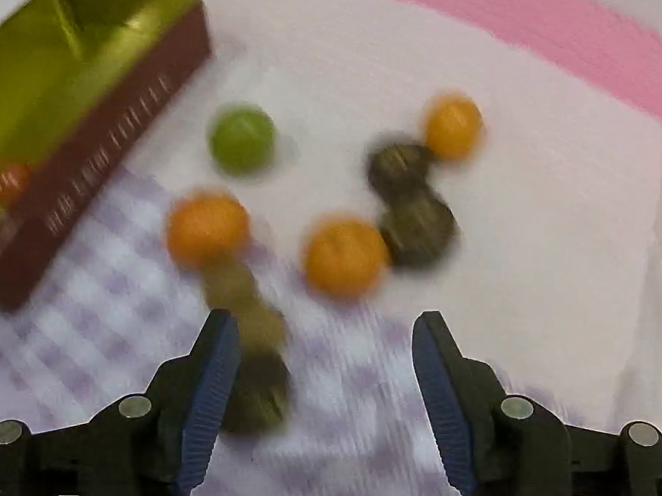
Q1. Tell me how wide the green fruit at x=242, y=139 is. A rough figure will do.
A1. 38 millimetres.

Q2. What is the true 3D distance from the green fruit at x=242, y=139 to the dark fruit at x=258, y=394? A rough figure will do.
A2. 131 millimetres.

Q3. The green fruit at x=242, y=139 and the tin at x=30, y=119: which of them is farther from the lens?
A3. The tin.

